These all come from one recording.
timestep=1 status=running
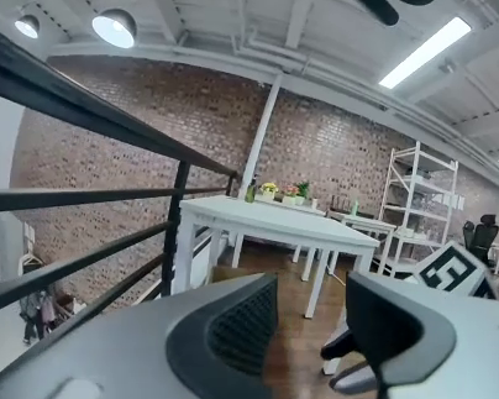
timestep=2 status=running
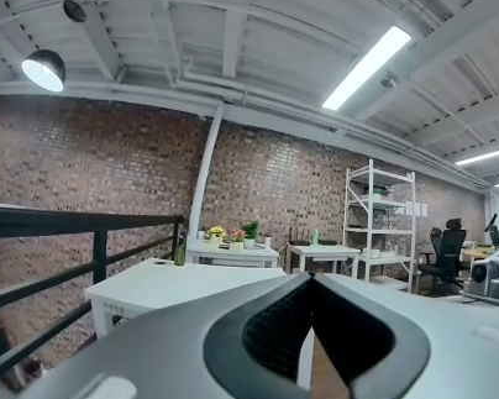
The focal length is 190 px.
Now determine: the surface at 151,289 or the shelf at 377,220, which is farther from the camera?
The shelf at 377,220
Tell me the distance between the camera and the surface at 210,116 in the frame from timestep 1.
2.38 metres
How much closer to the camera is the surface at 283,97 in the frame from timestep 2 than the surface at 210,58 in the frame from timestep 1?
0.31 metres
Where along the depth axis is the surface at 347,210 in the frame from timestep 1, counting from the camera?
2.31 metres
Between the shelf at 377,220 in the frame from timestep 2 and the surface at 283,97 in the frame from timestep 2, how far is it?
2.27 metres
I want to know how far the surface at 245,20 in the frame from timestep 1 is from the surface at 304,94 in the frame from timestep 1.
1.20 metres
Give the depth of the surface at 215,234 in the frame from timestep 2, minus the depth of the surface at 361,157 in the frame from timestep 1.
-0.44 metres
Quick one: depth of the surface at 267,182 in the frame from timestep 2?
2.38 metres
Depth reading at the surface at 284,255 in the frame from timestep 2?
2.33 metres
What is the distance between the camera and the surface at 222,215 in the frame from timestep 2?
2.30 metres
